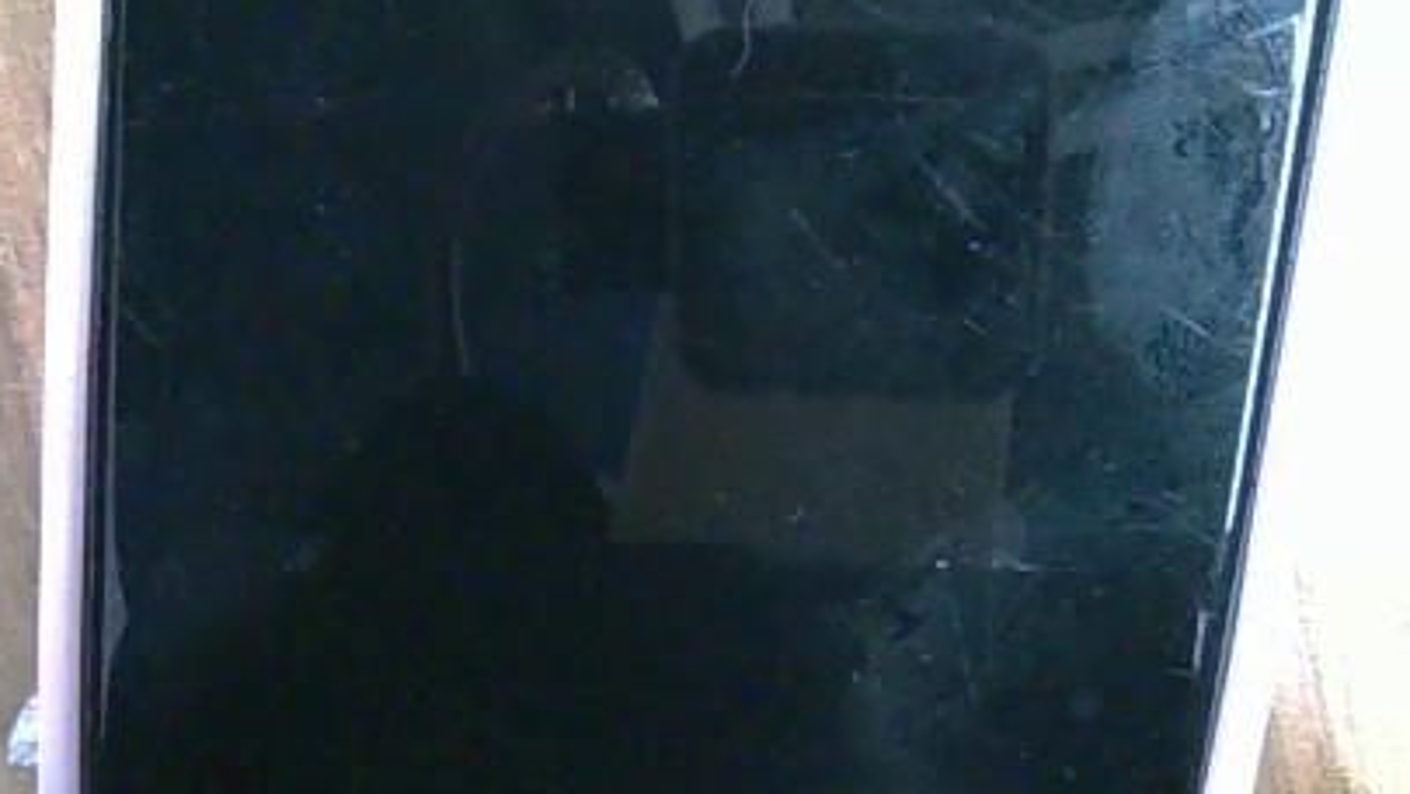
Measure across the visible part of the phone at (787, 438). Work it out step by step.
Actual span ≈ 7.6 cm
Endpoints: (46, 424), (1254, 448)
Span in the image = √((1254 - 46)² + (448 - 424)²) = 1208 px
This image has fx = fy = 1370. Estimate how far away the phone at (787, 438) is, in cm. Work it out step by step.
Distance = focal length × actual span / span in the image = 1370 × 7.6 / 1208 = 8.6 cm
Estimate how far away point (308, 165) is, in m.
0.082
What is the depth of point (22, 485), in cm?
9.6
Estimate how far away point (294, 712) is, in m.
0.089
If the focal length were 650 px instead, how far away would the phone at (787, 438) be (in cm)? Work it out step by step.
Distance = focal length × actual span / span in the image = 650 × 7.6 / 1208 = 4.1 cm
